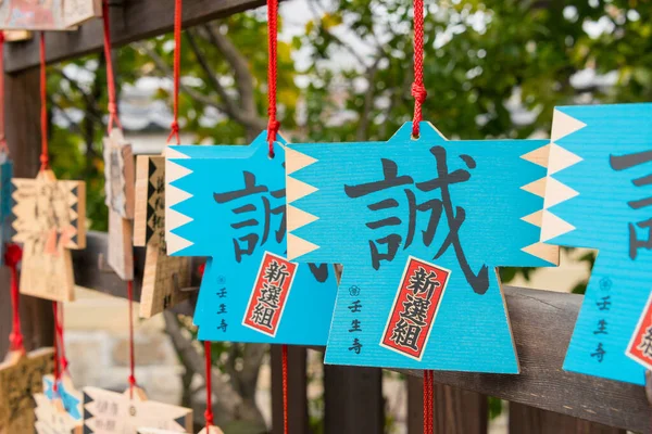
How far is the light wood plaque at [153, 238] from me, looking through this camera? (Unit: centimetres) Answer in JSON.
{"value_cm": 57.9}
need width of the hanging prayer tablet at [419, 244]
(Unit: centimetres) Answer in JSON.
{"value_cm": 14.1}
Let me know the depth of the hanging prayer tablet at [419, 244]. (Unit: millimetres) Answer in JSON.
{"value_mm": 466}
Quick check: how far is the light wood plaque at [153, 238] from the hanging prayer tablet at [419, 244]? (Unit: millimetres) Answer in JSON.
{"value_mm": 185}
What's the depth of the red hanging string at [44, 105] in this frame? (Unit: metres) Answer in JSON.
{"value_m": 0.736}
